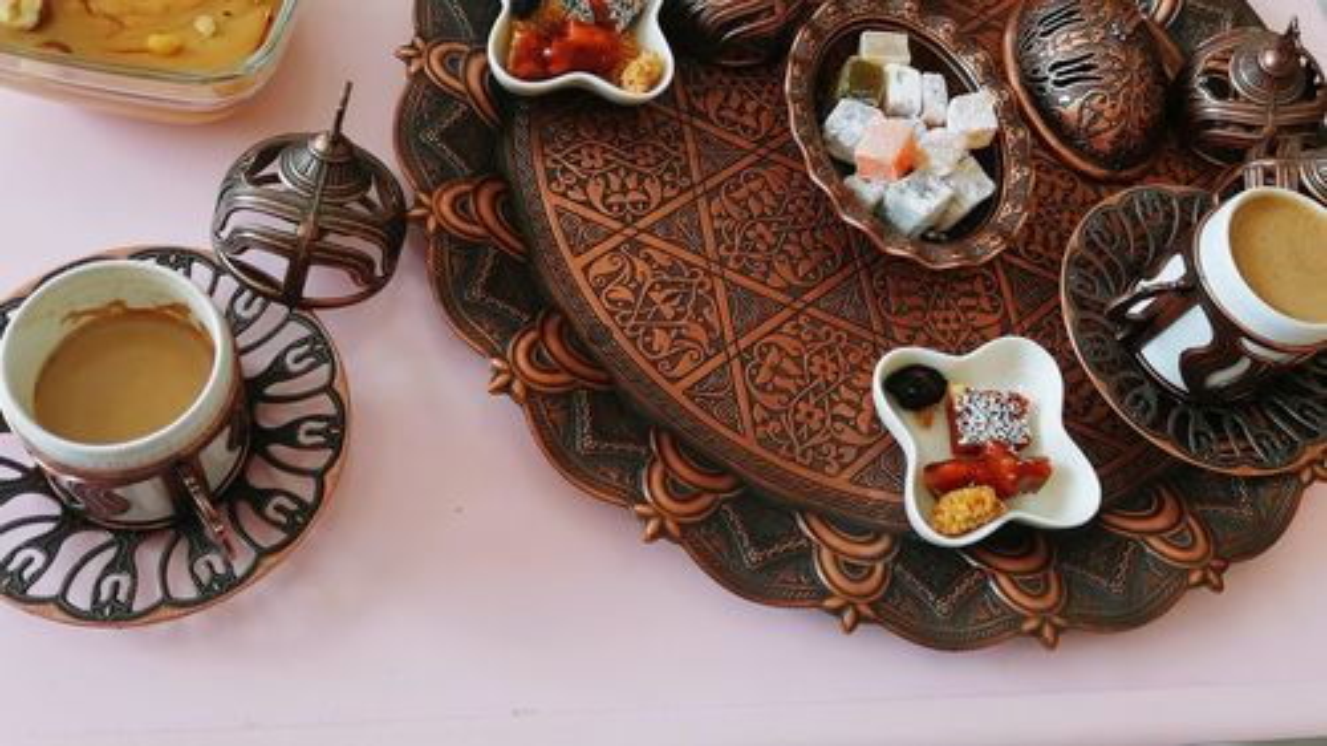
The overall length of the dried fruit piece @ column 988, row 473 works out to 4 centimeters.
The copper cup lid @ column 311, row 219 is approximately 7 centimeters in width.
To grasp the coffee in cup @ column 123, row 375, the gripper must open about 6 centimeters.
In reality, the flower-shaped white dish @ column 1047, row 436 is 7 centimeters wide.
